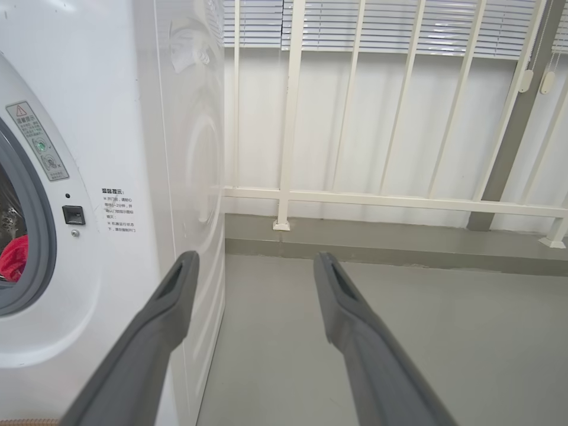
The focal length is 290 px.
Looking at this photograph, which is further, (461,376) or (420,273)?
(420,273)

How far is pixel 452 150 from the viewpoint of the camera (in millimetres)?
1426

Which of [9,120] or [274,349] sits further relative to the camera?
[274,349]

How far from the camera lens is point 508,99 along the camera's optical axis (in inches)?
48.13

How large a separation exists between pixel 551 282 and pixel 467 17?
3.463 ft

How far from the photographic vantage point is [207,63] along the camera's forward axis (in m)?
0.48

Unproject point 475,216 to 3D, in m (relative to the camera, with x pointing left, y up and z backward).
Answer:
(-0.918, -0.023, -1.514)

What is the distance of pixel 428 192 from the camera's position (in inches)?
52.15

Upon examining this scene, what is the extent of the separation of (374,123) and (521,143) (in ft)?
2.08

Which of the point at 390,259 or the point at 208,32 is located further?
the point at 390,259

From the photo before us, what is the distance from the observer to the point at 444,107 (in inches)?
52.77

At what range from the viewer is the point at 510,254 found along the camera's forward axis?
1278 mm

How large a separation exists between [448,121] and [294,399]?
1.15m

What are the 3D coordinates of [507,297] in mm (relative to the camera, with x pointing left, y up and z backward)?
(-797, -304, -1102)

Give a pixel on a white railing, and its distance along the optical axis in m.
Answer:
(401, 200), 1.330 m

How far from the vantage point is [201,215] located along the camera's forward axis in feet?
1.63

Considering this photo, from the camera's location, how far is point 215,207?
0.62 meters

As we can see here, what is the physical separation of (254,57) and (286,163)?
1.482 feet
